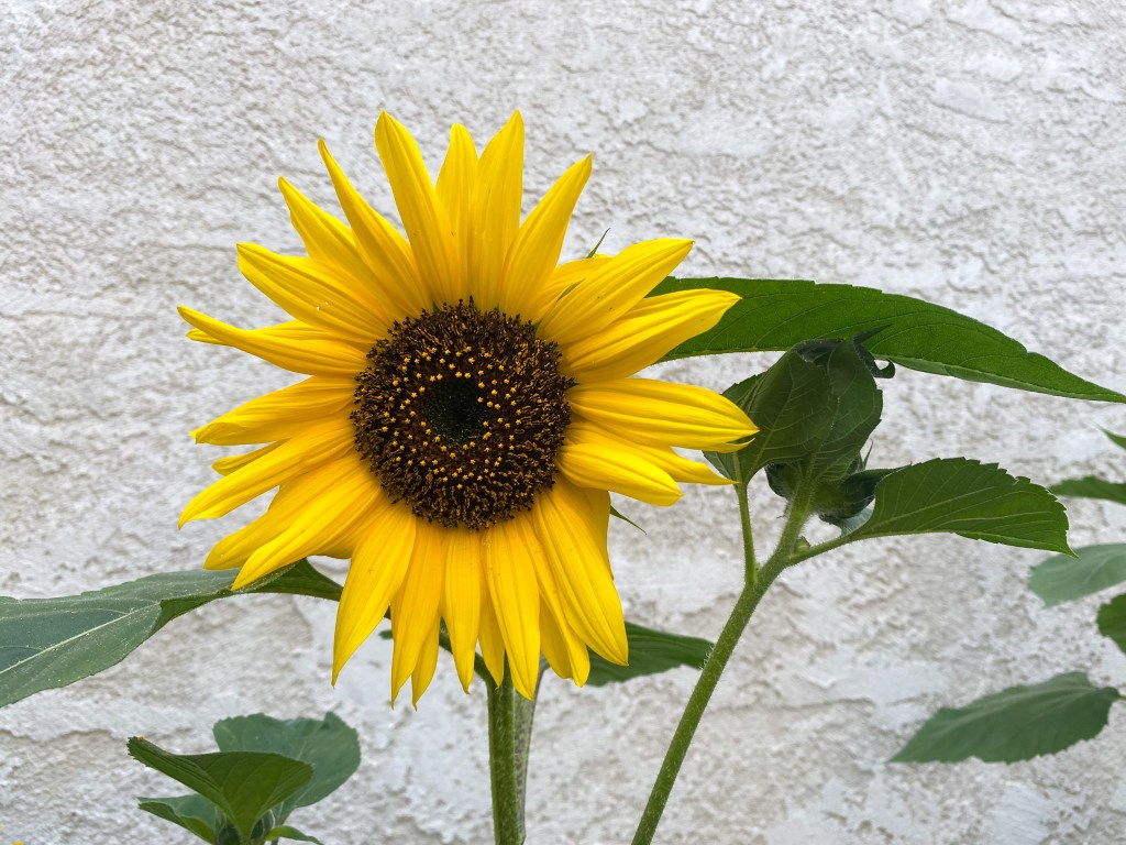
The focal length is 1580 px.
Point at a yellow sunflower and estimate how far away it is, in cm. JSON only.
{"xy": [460, 415], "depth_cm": 42.9}
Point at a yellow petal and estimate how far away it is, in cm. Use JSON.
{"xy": [497, 214], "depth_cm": 39.1}
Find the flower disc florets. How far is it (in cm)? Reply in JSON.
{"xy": [462, 415], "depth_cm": 42.8}
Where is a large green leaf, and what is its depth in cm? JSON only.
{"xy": [968, 505], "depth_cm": 41.1}
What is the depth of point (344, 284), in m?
0.399
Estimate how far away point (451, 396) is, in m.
0.427
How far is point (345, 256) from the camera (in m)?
0.396
